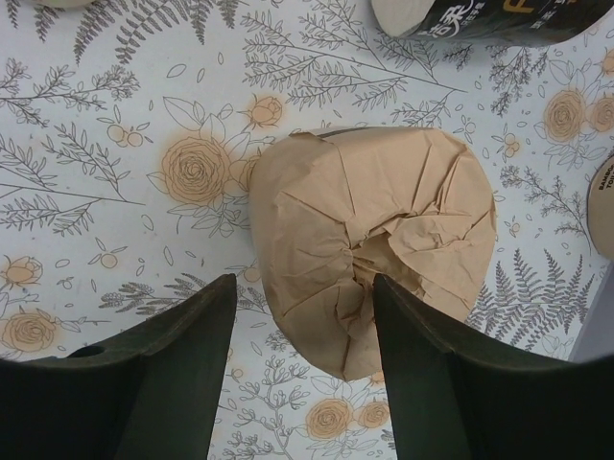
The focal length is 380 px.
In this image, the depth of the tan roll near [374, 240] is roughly 6 inches.
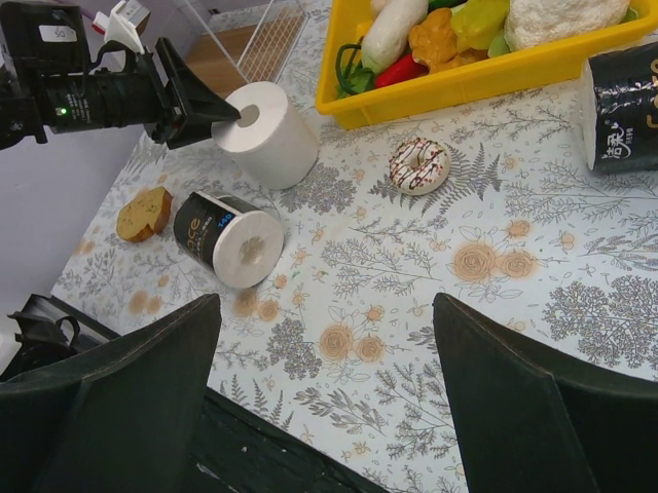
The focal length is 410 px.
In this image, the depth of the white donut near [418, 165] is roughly 18 inches.
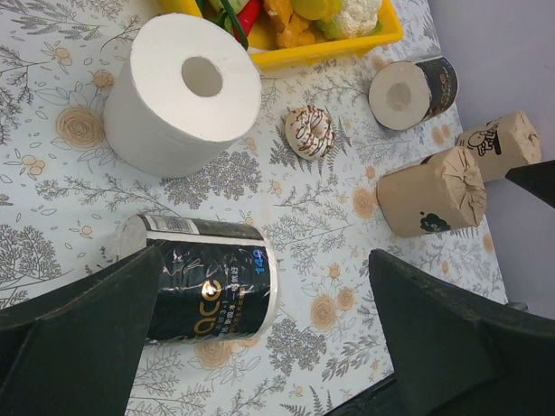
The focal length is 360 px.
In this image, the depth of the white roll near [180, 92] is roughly 10 inches.
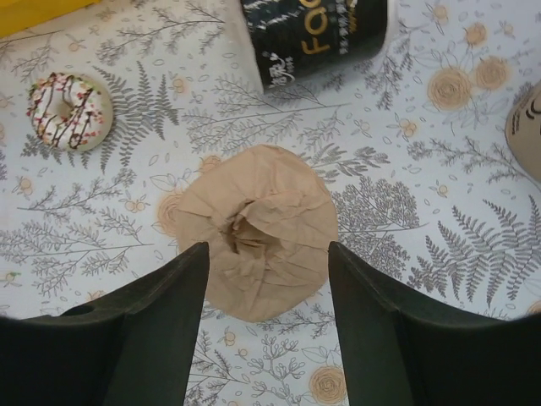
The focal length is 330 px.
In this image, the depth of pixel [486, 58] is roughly 12 inches.
